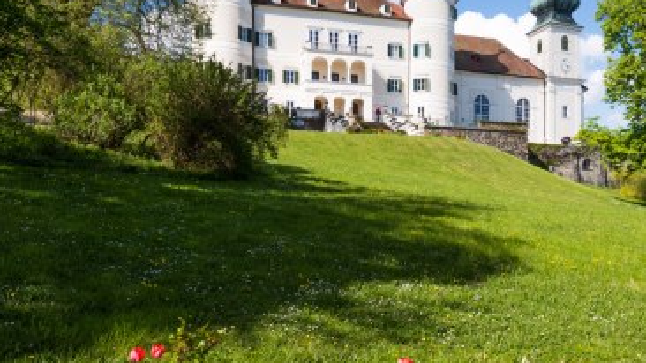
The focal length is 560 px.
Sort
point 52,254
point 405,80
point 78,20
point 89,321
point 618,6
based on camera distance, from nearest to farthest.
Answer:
1. point 89,321
2. point 52,254
3. point 78,20
4. point 618,6
5. point 405,80

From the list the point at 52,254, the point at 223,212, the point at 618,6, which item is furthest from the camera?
the point at 618,6

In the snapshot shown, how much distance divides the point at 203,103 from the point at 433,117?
40889mm

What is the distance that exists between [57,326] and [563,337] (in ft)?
14.7

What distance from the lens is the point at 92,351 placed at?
412cm

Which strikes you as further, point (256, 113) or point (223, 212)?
point (256, 113)

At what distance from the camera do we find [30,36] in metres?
13.8

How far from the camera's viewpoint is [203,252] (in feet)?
24.3

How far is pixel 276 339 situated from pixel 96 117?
1433cm

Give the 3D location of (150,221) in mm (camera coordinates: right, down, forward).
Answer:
(-2650, 656, 9051)

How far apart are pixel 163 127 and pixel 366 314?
1223 centimetres

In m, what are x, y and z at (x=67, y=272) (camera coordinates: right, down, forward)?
(-2.61, 0.97, 6.02)

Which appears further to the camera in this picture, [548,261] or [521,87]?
[521,87]

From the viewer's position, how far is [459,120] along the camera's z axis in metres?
57.2

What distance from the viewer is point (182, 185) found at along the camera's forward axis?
13.4 metres

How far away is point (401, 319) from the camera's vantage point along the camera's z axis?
212 inches

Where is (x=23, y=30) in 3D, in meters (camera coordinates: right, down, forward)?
(-6.63, -3.33, 13.62)

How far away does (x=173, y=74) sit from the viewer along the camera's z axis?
16607mm

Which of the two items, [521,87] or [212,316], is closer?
[212,316]

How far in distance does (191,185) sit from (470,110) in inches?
1916

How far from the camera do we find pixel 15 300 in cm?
510

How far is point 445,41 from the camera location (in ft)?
180

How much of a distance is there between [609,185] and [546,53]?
2210cm
